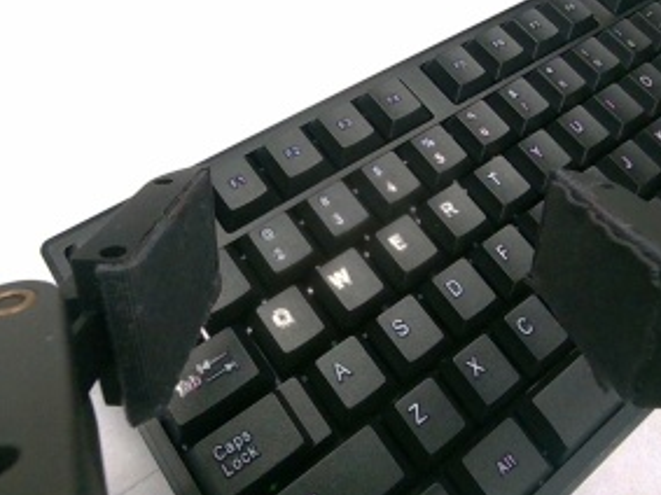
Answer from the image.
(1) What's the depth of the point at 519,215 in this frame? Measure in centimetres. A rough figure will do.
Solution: Roughly 15 centimetres.
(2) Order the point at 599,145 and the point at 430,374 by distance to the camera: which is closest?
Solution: The point at 430,374.
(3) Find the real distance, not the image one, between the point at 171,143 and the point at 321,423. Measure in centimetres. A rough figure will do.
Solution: Roughly 10 centimetres.
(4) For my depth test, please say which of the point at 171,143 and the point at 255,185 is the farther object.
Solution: The point at 171,143.
